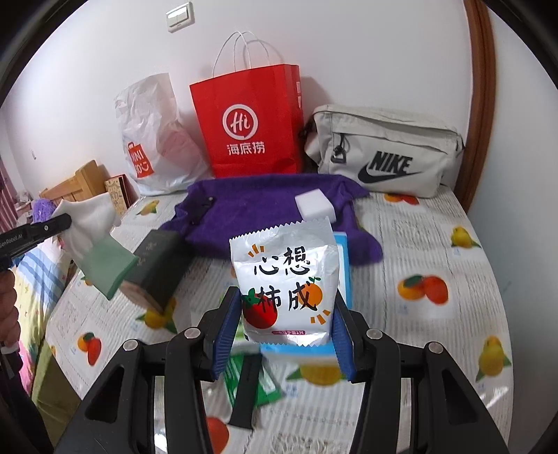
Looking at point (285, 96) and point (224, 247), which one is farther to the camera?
point (285, 96)

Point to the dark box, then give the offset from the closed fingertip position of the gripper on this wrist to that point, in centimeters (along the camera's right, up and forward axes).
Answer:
[158,265], offset (-17.8, -0.3, 13.7)

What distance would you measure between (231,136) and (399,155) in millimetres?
368

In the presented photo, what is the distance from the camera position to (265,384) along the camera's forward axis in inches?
7.54

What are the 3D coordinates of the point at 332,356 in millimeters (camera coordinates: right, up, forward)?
(45, -108, 170)

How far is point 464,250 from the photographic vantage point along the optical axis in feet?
0.949

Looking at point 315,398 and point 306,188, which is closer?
point 315,398

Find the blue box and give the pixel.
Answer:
(343, 265)

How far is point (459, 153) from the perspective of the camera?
0.423 meters

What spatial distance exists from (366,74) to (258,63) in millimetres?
268

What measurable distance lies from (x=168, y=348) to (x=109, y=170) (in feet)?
3.585

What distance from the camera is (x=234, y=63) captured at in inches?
16.26

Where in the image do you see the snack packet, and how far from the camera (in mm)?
(286,276), 103 mm

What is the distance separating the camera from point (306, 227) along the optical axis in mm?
103

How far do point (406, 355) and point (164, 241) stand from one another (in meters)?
0.329

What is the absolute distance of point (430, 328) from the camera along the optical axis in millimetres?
211

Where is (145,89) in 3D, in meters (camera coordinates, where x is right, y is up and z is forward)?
(-0.313, 0.336, 0.323)

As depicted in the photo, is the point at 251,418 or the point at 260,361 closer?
the point at 251,418

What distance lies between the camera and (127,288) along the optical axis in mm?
237

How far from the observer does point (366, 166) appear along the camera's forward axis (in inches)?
15.71
